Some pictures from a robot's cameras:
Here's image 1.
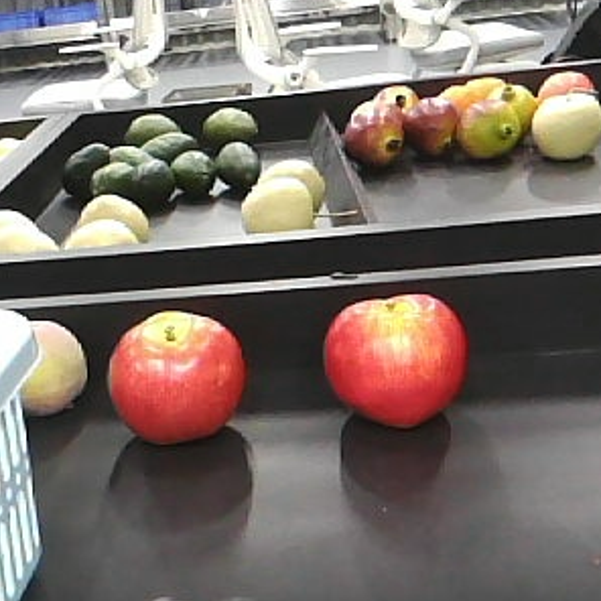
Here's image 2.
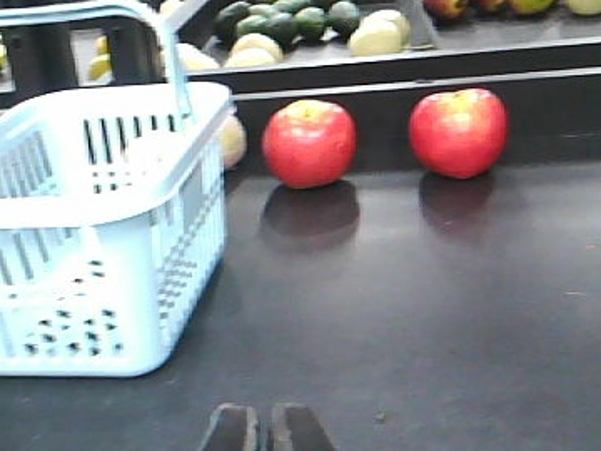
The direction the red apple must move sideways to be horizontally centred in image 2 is left.
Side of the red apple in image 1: right.
